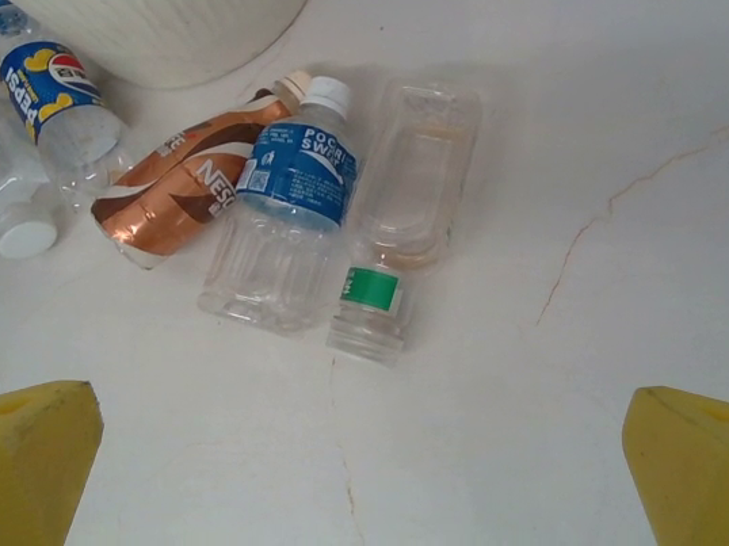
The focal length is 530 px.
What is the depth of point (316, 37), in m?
0.397
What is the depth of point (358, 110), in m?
0.370
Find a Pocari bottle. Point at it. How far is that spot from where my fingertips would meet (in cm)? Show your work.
Where the fingertips would meet: at (361, 411), depth ≈ 9.4 cm
Pocari bottle: at (282, 214), depth ≈ 30.9 cm
Ahead = object depth - fingertip depth = 30.9 - 9.4 = 21.5 cm
Right of the fingertips ≈ -4.3 cm
Down from the fingertips ≈ -3.7 cm
Distance = √(ahead² + right² + down²) = √(21.5² + (-4.3)² + (-3.7)²) = 22.2 cm
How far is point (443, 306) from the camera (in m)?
0.317
